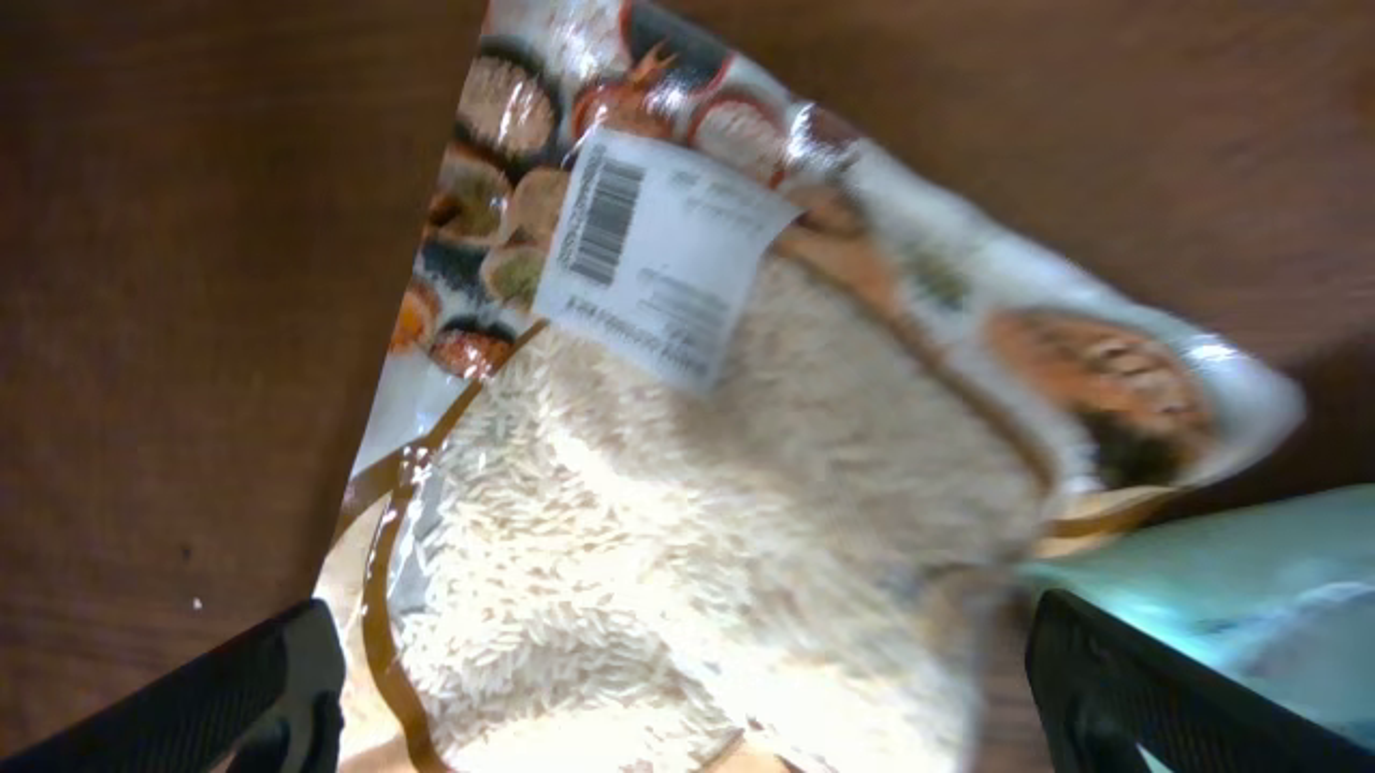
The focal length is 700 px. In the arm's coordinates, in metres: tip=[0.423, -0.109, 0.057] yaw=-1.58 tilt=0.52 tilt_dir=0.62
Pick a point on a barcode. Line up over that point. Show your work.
Barcode: at (594, 265)
Spot straight below the gripper: (734, 575)
Offset right in the image ≈ -0.029 m
Offset up in the image ≈ 0.055 m
Image right, in the arm's axes = (cos(yaw), sin(yaw)) = (cos(-1.58), sin(-1.58)) = (-0.009, -1.000)
Image up, in the arm's axes = (-sin(yaw), cos(yaw)) = (1.000, -0.009)
Move = offset right · image right + offset up · image up = -0.029 · (-0.009, -1.000) + 0.055 · (1.000, -0.009) = (0.055, 0.029) m
New position = tip + move = (0.423, -0.109) + (0.055, 0.029) = (0.478, -0.080) m
Length of the move = √(0.055² + 0.029²) = 0.062 m
Lined up before moving (within 0.02 m)? 0.062 ≥ 0.02, so no
